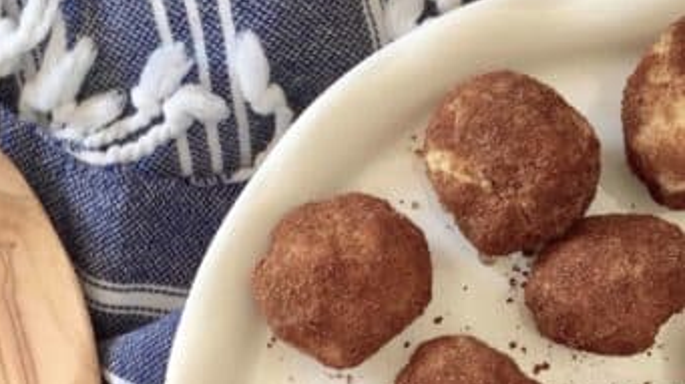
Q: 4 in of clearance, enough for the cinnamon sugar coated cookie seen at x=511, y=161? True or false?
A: true
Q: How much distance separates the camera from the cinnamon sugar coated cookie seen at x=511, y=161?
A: roughly 22.1 in
